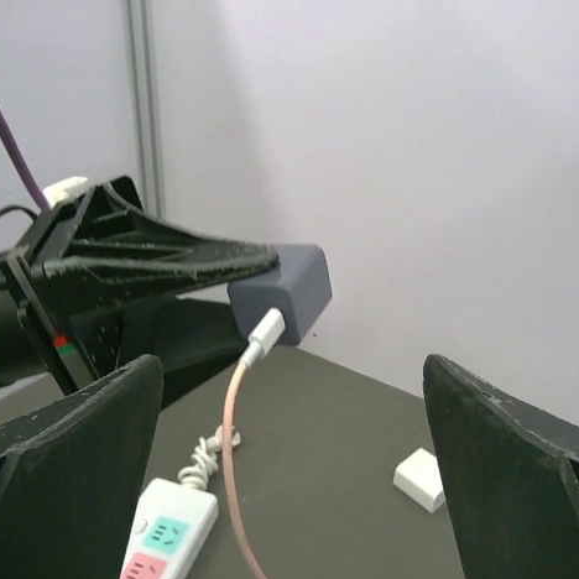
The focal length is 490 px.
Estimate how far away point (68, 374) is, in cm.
19.1
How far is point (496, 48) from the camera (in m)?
0.518
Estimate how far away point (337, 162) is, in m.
0.667
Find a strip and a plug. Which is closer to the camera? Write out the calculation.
Strip: pixel (163, 552), depth: about 45.5 cm
Plug: pixel (286, 290), depth: about 17.5 cm
Depths: 17.5 < 45.5
Closer: plug
